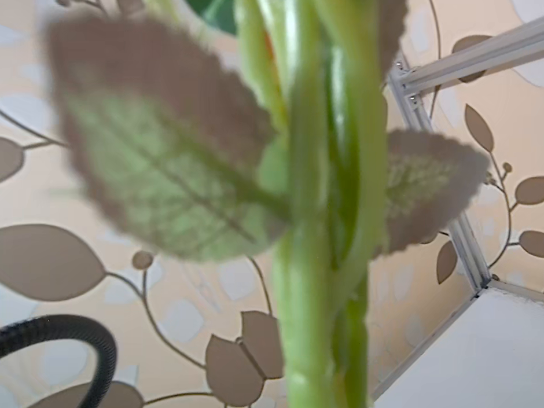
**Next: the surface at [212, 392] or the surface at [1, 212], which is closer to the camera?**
the surface at [1, 212]

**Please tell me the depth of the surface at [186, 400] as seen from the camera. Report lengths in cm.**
66.0 centimetres

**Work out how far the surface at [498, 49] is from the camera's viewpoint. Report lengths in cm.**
50.7 centimetres

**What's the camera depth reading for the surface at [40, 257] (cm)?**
59.0 centimetres

